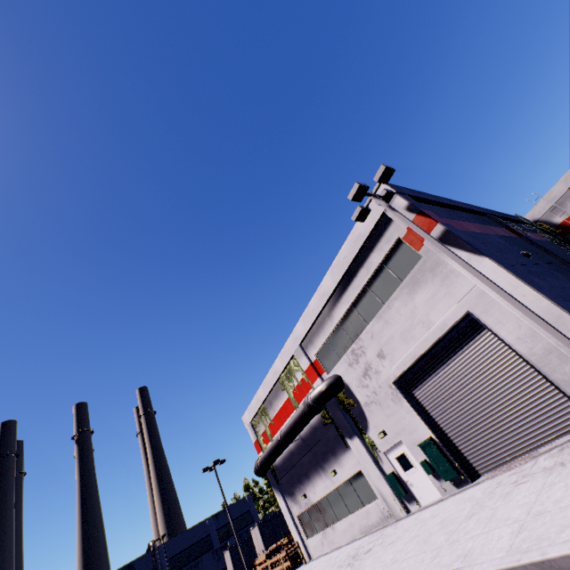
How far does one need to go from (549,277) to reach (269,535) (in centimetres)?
3447

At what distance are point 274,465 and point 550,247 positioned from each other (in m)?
26.1

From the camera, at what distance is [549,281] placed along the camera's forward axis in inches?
459

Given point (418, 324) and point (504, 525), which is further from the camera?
point (418, 324)

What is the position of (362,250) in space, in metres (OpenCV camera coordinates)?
(4.00, -1.76, 14.62)

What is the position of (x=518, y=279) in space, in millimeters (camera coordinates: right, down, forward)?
(7755, -192, 9453)

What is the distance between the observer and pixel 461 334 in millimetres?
11406

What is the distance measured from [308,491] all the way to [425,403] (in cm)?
1197

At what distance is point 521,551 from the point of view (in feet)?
16.2

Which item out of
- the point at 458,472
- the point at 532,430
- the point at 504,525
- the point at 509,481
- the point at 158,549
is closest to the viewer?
the point at 504,525

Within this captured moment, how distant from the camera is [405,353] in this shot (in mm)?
13078

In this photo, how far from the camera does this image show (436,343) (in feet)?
39.5

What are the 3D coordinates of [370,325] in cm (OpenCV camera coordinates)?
(434, 207, 1455)

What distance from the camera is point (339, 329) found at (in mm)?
16406

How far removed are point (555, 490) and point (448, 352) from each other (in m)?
5.98

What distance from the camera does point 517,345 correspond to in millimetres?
9734

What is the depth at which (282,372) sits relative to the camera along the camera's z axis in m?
20.9

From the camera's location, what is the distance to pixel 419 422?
501 inches

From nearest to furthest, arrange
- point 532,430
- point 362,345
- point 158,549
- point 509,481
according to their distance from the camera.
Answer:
point 509,481
point 532,430
point 362,345
point 158,549

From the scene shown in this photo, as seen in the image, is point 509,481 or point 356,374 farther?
point 356,374

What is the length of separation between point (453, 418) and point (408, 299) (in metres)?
5.18

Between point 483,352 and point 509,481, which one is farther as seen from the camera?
point 483,352

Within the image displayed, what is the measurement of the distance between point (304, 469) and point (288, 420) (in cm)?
325
